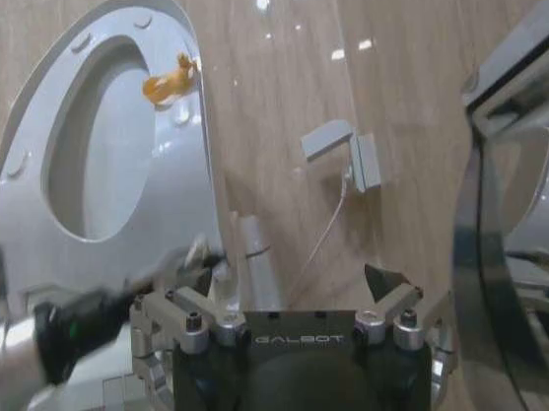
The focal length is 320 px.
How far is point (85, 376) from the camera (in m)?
0.454
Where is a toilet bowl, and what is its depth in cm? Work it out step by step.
Pixel: (104, 188)
Edge pixels: (64, 34), (131, 277)
Size in the image = sqrt((131 - 64)^2 + (277 - 34)^2) = 252 px
Real size ≈ 43.6 cm
Depth = focal length * real size / size in the image = 320 * 43.6 / 252 = 55.4 cm
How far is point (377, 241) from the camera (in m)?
0.700
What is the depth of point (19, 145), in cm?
54.7
